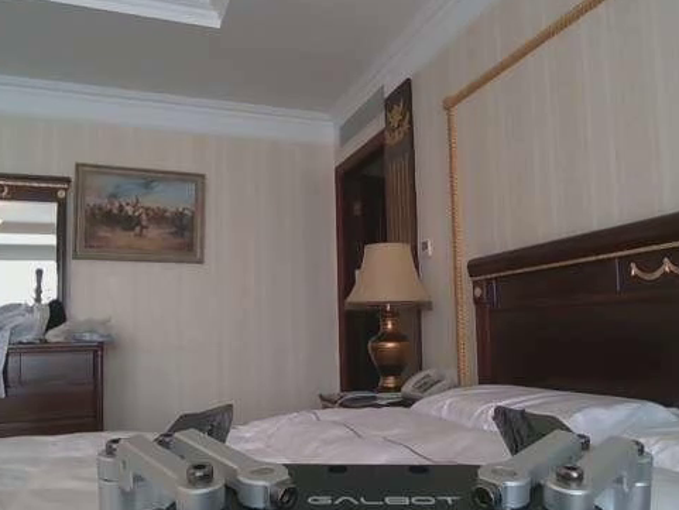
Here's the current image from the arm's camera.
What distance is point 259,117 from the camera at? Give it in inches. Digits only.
158.9

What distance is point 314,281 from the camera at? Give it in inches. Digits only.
158.0

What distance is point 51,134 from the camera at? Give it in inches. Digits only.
138.6

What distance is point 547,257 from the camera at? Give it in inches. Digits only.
77.2

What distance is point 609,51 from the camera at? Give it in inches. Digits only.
72.0

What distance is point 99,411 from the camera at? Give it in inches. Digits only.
115.8

